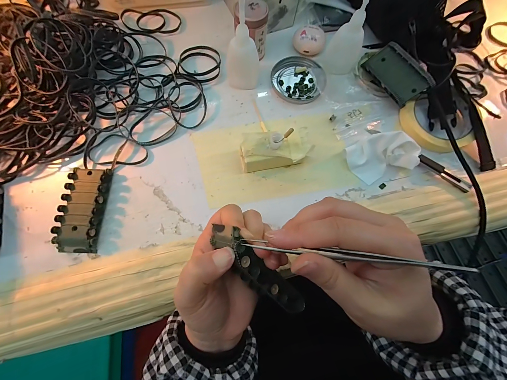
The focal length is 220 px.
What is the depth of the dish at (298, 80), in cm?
33.1
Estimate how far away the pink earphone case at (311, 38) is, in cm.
34.2
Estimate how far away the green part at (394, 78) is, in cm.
30.7
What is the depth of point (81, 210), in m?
0.25
